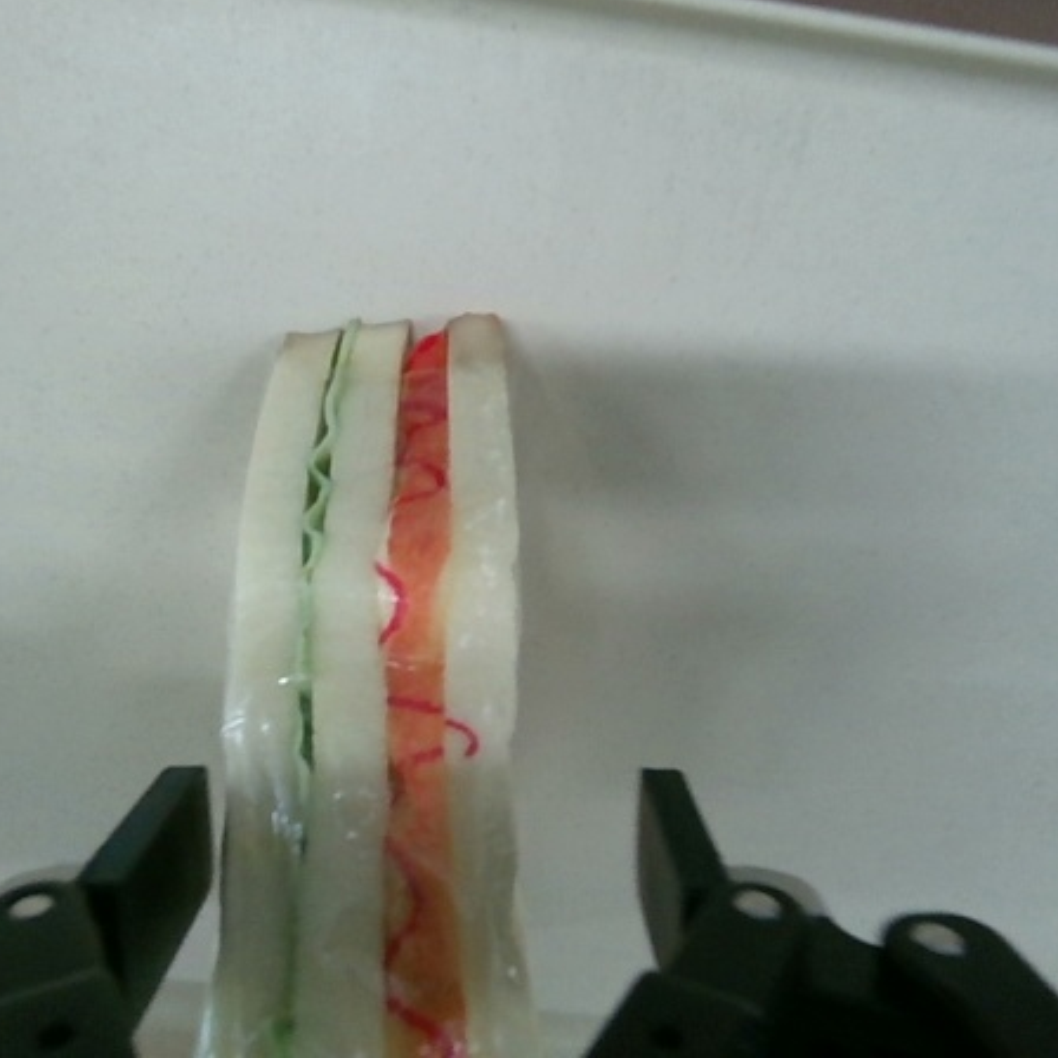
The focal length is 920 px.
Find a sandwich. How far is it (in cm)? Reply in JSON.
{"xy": [369, 707], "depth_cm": 13.6}
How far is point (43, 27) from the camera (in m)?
0.171
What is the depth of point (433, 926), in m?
0.132
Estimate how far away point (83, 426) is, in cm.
19.5
